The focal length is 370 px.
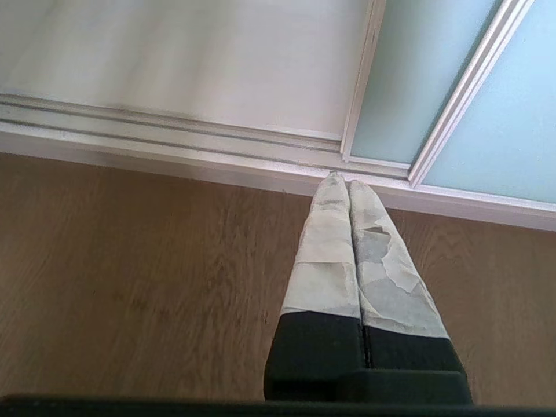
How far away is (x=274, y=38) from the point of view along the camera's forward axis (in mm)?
840

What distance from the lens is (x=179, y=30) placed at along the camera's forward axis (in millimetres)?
852

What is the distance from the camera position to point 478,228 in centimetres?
72.5

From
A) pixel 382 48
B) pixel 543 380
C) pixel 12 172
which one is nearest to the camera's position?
pixel 382 48

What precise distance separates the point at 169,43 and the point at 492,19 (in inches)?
26.13

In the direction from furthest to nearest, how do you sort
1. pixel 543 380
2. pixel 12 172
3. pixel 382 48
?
pixel 12 172 > pixel 543 380 > pixel 382 48

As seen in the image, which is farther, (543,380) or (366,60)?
(543,380)

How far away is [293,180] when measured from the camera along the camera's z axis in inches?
28.89

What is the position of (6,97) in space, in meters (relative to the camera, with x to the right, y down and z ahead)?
(-0.541, -0.222, 0.791)

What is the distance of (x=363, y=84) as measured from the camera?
524 mm

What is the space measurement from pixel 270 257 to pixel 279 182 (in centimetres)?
15.0

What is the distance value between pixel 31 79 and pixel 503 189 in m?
0.953

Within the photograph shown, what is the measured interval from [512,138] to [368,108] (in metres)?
0.215

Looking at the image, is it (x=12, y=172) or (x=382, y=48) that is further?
(x=12, y=172)

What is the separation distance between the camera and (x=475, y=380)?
612mm

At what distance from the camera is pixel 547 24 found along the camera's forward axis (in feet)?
1.169

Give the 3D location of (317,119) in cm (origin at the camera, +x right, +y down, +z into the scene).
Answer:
(8.0, -18.0, 75.3)

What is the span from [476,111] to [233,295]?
19.50 inches

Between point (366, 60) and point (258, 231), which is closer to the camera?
point (366, 60)

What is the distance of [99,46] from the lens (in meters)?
0.838

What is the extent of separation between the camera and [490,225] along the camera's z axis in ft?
2.385

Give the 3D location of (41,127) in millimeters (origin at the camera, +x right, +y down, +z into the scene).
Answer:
(-456, -157, 761)

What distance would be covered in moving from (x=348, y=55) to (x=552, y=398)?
76.8 cm
